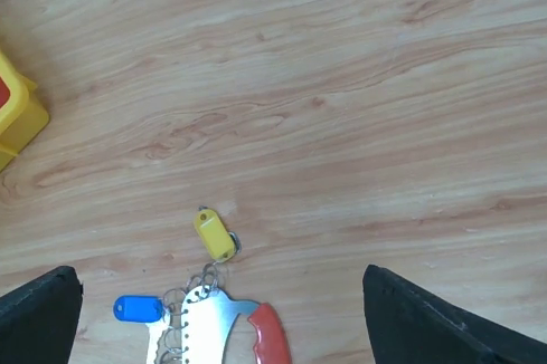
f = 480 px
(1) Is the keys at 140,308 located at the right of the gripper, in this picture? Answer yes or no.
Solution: No
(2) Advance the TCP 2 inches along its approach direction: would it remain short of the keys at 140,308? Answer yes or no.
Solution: Yes
